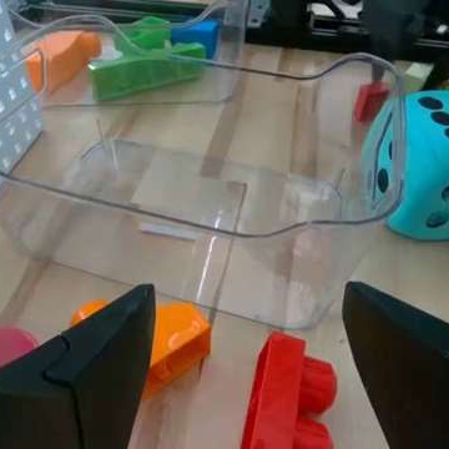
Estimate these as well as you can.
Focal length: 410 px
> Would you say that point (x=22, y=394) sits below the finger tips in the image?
Yes
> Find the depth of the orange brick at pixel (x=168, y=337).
20.9 centimetres
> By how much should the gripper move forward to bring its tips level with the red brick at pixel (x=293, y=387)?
5.7 centimetres
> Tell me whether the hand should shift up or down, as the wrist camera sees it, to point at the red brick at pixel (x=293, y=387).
Down
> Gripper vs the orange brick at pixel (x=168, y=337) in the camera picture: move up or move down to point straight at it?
Down
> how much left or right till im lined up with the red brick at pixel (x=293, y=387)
Right 2.7 centimetres
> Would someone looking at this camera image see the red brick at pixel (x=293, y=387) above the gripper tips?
No
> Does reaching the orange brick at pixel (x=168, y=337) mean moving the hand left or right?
Left
